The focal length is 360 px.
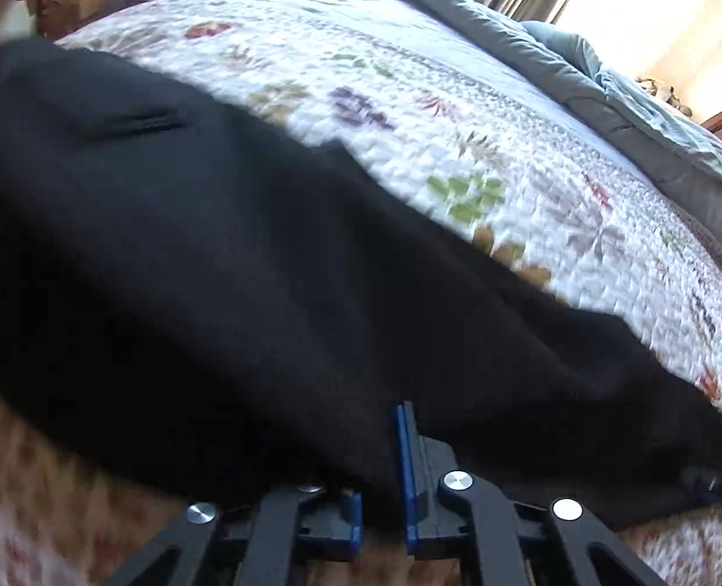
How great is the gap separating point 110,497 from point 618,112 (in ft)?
3.736

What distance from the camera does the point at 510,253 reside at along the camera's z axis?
26.1 centimetres

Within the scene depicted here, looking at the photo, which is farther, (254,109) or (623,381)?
(254,109)

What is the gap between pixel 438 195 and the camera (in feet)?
0.891

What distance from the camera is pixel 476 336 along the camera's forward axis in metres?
0.167

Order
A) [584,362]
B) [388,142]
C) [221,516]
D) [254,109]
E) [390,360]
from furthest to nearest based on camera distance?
[388,142] > [254,109] > [584,362] > [390,360] > [221,516]

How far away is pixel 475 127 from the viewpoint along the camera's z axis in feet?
1.298

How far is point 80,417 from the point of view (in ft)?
0.326

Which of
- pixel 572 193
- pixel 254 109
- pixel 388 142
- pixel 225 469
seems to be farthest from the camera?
pixel 572 193

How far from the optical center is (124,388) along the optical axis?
0.340ft

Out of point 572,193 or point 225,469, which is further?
point 572,193

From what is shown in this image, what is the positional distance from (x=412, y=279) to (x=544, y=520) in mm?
122

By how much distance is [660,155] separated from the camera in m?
0.636

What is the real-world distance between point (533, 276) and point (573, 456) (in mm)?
143

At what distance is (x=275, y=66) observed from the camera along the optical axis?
317 millimetres

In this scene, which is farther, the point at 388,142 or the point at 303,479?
the point at 388,142

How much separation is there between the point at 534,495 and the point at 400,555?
8.0 centimetres

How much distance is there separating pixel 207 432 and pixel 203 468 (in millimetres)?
16

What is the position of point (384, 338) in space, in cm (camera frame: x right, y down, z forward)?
(1.0, 1.9, 14.7)

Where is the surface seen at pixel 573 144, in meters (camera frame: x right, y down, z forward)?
(0.401, -0.298, 0.555)

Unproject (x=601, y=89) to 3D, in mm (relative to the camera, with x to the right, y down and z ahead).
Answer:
(649, -587, 699)

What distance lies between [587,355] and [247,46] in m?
0.467

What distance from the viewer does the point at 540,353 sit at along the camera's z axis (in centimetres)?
17.7
